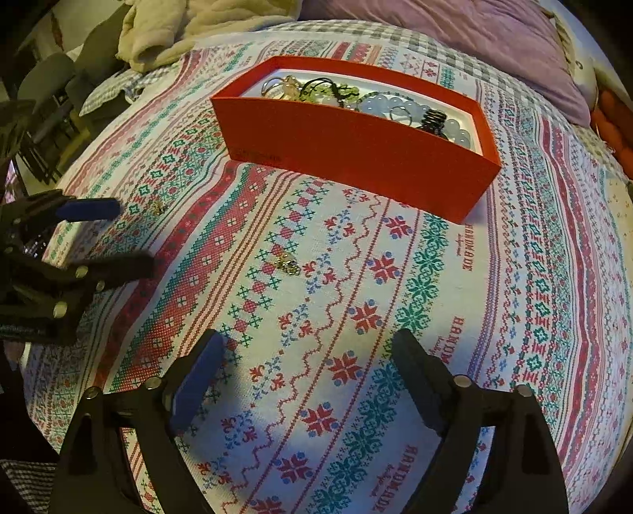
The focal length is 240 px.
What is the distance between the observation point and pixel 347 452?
96 millimetres

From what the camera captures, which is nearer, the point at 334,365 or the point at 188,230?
the point at 334,365

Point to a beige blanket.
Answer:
(190, 28)

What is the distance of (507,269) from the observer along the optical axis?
0.425ft

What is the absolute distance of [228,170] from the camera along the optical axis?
176 millimetres

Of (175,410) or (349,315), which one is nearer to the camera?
(175,410)

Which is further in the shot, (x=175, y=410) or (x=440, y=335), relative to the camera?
(x=440, y=335)

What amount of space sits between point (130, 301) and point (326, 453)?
0.504ft

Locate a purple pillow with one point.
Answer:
[454,31]

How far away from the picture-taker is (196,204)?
164 mm

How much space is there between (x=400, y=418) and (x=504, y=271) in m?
0.118

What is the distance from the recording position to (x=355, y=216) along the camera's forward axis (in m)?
0.153

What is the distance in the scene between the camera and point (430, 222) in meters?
0.152

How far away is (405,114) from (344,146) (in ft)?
0.212

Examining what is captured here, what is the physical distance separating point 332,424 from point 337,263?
0.089m

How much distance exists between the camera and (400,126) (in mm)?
110

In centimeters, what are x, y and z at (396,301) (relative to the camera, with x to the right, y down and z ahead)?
(4.8, 1.8, 13.0)

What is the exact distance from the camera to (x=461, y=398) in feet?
0.198

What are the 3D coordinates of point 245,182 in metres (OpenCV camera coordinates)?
(-0.048, -0.063, 0.169)
